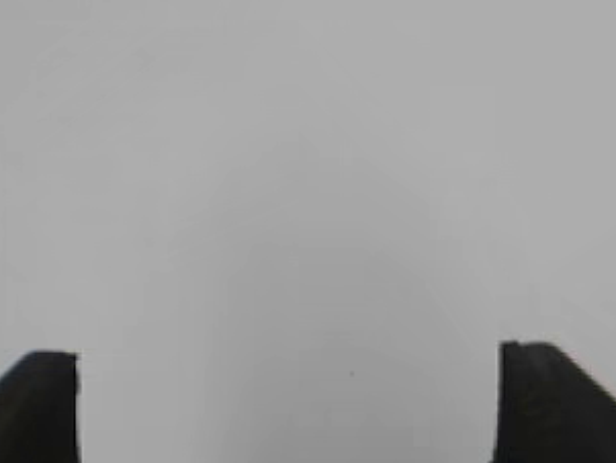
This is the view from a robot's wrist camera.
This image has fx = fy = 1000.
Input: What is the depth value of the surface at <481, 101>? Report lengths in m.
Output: Maybe 0.465 m.
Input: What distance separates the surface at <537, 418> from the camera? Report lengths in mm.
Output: Its depth is about 102 mm.
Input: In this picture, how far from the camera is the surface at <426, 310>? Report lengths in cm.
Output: 40.1 cm, roughly.
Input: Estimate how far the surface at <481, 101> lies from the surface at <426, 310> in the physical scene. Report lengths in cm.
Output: 11.6 cm
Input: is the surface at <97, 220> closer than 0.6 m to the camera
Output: yes
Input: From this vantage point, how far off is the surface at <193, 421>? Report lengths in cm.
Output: Looks like 37.2 cm.
